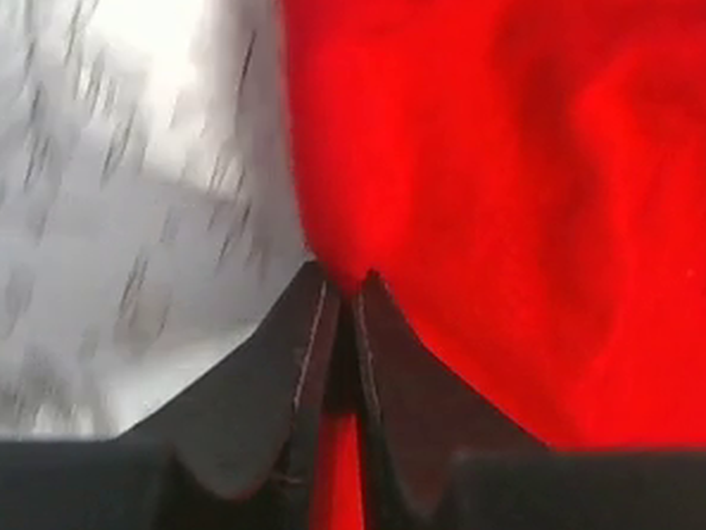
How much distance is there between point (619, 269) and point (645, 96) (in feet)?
0.11

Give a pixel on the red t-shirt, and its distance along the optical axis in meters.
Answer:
[604,72], 0.154 meters

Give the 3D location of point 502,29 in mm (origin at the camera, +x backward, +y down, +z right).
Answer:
(-145, -37, 24)

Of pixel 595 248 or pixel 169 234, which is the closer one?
pixel 169 234

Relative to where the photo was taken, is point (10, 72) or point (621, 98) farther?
point (621, 98)

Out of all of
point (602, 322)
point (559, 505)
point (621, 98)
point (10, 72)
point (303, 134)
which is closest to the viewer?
point (559, 505)

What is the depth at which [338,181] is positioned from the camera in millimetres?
142

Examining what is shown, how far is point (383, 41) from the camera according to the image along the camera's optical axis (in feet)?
0.44

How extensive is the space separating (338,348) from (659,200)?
0.291ft

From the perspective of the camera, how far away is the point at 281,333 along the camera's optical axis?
112 millimetres

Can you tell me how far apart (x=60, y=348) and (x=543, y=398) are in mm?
94

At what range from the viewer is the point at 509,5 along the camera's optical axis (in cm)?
14.3

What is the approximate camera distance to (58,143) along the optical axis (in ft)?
0.41

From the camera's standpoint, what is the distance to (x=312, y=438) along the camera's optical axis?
0.08 metres

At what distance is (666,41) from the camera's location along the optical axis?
0.16 metres

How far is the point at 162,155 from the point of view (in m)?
0.13

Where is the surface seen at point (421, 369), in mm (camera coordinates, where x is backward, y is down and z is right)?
(-101, 11, 7)
